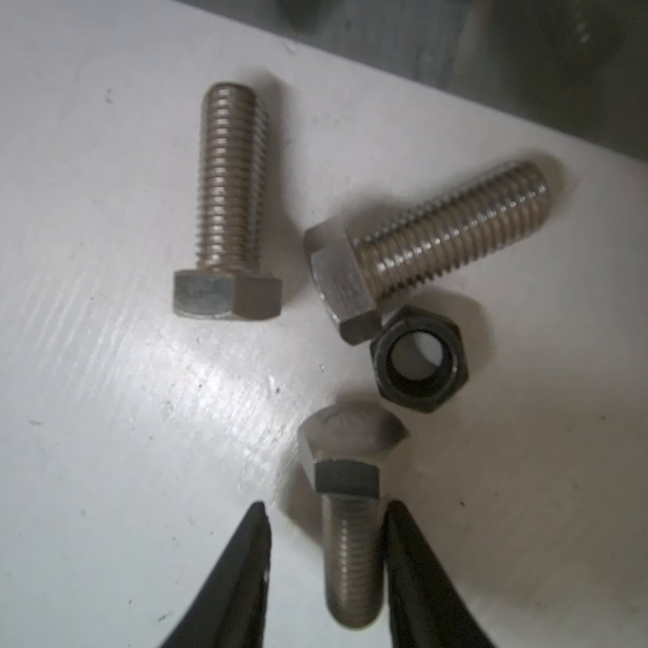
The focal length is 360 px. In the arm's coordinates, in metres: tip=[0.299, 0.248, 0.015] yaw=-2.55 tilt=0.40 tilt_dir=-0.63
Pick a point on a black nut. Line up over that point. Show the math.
Black nut: at (420, 395)
Going straight down, the gripper lands at: (323, 527)
Offset right in the image ≈ 0.023 m
Offset up in the image ≈ 0.035 m
Image right, in the arm's axes = (cos(yaw), sin(yaw)) = (cos(-2.55), sin(-2.55)) = (-0.830, -0.558)
Image up, in the arm's axes = (-sin(yaw), cos(yaw)) = (0.558, -0.830)
Move = offset right * image right + offset up * image up = 0.023 * (-0.830, -0.558) + 0.035 * (0.558, -0.830) = (0.000, -0.042) m
New position = tip + move = (0.299, 0.248) + (0.000, -0.042) = (0.299, 0.206) m
Distance to move = sqrt(0.000^2 + (-0.042)^2) = 0.042 m
Lined up before the move (within 0.02 m)? 0.042 >= 0.02, so no
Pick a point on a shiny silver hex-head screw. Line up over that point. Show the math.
Shiny silver hex-head screw: at (219, 291)
Going straight down, the gripper lands at: (323, 527)
Offset right in the image ≈ -0.021 m
Offset up in the image ≈ 0.057 m
Image right, in the arm's axes = (cos(yaw), sin(yaw)) = (cos(-2.55), sin(-2.55)) = (-0.830, -0.558)
Image up, in the arm's axes = (-sin(yaw), cos(yaw)) = (0.558, -0.830)
Move = offset right * image right + offset up * image up = -0.021 * (-0.830, -0.558) + 0.057 * (0.558, -0.830) = (0.049, -0.036) m
New position = tip + move = (0.299, 0.248) + (0.049, -0.036) = (0.348, 0.212) m
Distance to move = sqrt(0.049^2 + (-0.036)^2) = 0.061 m
Lined up before the move (within 0.02 m)? 0.061 >= 0.02, so no
